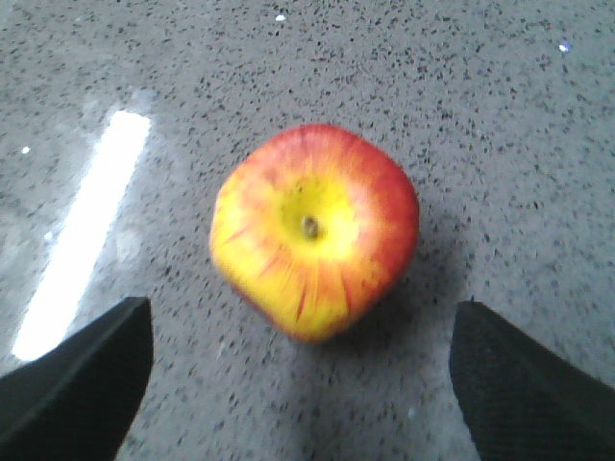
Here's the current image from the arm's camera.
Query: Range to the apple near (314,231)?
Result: About 6.1 inches
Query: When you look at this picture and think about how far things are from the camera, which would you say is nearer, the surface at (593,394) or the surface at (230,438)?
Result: The surface at (593,394)
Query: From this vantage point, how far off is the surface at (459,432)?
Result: About 7.8 inches
